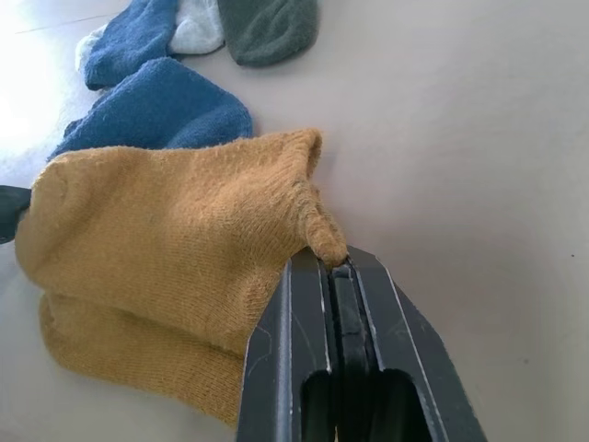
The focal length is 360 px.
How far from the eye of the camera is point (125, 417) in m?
0.14

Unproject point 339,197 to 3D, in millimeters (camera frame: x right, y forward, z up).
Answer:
(22, 156, 10)

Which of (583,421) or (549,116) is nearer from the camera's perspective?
(583,421)

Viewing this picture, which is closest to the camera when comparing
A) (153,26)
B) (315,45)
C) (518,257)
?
(518,257)

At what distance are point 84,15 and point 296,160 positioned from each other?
0.46 metres

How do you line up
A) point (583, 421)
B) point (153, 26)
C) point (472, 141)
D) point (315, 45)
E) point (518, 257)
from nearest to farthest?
1. point (583, 421)
2. point (518, 257)
3. point (472, 141)
4. point (315, 45)
5. point (153, 26)

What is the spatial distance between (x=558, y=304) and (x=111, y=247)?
153mm

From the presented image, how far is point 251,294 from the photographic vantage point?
104 millimetres

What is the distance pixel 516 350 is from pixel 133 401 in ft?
0.45

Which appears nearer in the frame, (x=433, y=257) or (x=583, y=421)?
(x=583, y=421)

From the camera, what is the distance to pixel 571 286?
0.11 m

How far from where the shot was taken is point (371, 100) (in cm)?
17.8

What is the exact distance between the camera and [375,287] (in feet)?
0.23

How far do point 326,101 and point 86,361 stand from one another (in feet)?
0.53

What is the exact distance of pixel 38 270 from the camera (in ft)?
0.49

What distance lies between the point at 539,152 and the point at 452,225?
4.3 cm

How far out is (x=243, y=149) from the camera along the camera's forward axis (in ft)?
0.43

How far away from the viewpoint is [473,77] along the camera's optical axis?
0.16m

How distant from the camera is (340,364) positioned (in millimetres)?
61

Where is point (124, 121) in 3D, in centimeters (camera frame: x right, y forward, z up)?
(-9.4, 20.7, 5.7)

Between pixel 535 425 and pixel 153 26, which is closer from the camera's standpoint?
pixel 535 425

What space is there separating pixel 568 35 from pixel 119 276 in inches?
8.21

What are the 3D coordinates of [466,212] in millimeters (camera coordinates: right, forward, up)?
(65, 133, 3)
